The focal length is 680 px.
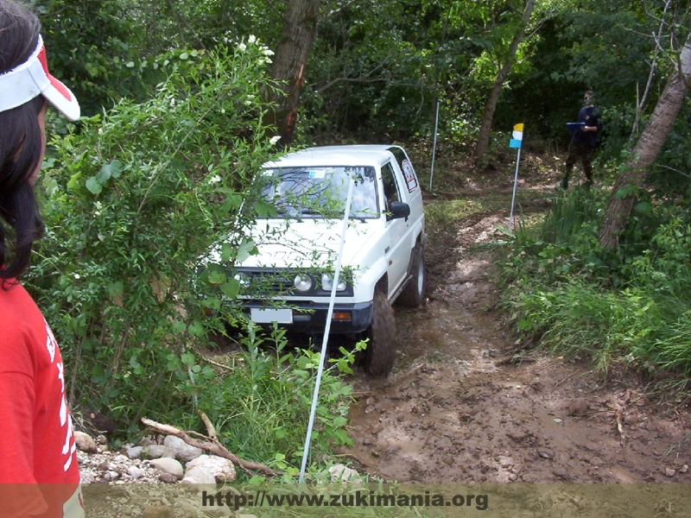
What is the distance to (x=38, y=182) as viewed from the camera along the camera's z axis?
12.0ft

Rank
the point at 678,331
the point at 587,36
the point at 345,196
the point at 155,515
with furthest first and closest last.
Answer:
1. the point at 587,36
2. the point at 345,196
3. the point at 678,331
4. the point at 155,515

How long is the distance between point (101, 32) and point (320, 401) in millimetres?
3997

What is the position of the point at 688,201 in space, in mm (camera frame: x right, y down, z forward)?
(3442, -576, 6770)

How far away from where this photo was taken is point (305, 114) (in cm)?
1373

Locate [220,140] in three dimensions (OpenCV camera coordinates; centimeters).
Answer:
(-70, -67, 379)

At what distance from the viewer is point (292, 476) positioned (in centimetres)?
364

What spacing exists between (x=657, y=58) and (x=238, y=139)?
5.77 meters

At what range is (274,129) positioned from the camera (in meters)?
3.91

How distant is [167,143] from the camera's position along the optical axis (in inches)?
135

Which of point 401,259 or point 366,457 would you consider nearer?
point 366,457

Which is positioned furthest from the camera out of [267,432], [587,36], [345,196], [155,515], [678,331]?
[587,36]

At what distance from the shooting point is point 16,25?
111 centimetres

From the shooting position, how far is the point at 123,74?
5957 millimetres

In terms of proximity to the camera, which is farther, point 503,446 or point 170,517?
point 503,446

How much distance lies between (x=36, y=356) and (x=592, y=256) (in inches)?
260

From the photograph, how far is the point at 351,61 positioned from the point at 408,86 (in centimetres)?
185

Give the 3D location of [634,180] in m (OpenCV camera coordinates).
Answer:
(2.96, -0.81, 6.92)

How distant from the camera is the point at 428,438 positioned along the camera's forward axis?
4.79m

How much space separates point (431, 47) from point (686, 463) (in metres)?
12.2

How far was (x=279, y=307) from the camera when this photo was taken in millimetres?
4051

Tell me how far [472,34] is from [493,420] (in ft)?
33.9

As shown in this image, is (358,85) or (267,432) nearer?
(267,432)
